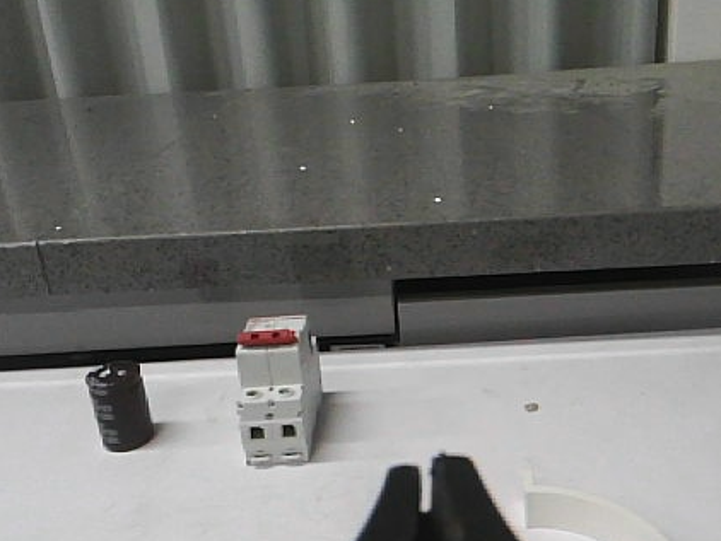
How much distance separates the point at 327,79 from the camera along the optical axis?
107.5 centimetres

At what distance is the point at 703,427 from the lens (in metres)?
0.472

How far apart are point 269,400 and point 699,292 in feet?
1.029

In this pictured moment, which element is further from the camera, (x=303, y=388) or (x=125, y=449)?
(x=125, y=449)

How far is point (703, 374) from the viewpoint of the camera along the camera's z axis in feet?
1.728

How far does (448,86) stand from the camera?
1010mm

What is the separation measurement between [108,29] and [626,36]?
637 millimetres

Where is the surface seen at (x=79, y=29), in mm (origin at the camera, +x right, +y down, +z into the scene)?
(-339, -292, 1070)

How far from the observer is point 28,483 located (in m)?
0.492

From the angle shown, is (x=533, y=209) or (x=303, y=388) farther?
(x=533, y=209)

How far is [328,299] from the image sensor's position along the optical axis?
0.592 meters

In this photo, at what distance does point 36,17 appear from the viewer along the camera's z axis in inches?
42.39

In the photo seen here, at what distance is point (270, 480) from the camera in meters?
0.469

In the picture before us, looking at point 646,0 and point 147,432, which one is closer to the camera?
point 147,432

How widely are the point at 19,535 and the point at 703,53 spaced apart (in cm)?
93.9

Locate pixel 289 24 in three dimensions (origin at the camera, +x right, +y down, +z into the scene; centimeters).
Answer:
(-8.6, -30.2, 105.7)

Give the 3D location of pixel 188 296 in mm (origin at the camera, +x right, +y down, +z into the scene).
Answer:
(-118, 18, 595)

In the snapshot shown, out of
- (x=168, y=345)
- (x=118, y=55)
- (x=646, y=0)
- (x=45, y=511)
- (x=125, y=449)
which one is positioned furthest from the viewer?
(x=118, y=55)

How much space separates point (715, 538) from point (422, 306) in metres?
0.263

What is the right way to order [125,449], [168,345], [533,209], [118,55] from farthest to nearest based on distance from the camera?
[118,55], [168,345], [533,209], [125,449]

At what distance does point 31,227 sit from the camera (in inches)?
23.86

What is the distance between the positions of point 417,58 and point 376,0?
8.3 cm

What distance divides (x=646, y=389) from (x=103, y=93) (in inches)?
32.71
